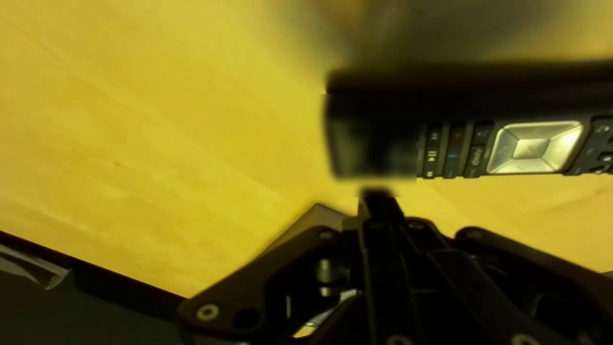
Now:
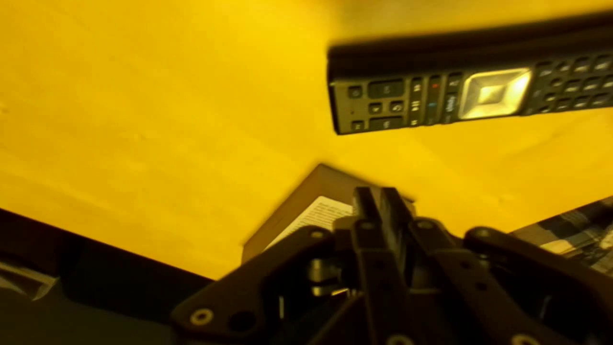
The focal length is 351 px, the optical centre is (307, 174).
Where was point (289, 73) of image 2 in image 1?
[280, 105]
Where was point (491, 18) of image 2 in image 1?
[534, 55]
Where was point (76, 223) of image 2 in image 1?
[57, 242]
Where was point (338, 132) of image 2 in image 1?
[337, 174]
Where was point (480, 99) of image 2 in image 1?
[514, 153]
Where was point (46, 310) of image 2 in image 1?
[57, 300]
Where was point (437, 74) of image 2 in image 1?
[460, 122]
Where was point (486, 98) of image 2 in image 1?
[522, 153]
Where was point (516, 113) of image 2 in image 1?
[560, 171]
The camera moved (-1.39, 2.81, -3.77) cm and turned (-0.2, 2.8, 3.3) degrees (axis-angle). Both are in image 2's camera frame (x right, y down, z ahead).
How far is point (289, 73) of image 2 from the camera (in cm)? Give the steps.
In image 1: (280, 105)
Lens distortion: small
Without the rotation = (280, 105) rotated by (0.2, -2.8, -3.3) degrees = (259, 106)
Shift in y = 106 − 73 = 33 px
Pixels from centre = 106 − 174 = -68 px
Depth = (focal length × move down − pixels from centre × move ahead) / shift = (351 × 2.81 − (-68) × (-3.77)) / 33 = (986.31 − 256.36) / 33 = 729.95 / 33 = 22.1 cm
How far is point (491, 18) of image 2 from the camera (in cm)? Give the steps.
In image 1: (534, 55)
Lens distortion: small
Without the rotation = (534, 55) rotated by (0.2, -2.8, -3.3) degrees = (504, 45)
Shift in y = 45 − 18 = 27 px
Pixels from centre = 45 − 174 = -129 px
Depth = (focal length × move down − pixels from centre × move ahead) / shift = (351 × 2.81 − (-129) × (-3.77)) / 27 = (986.31 − 486.33) / 27 = 499.98 / 27 = 18.5 cm
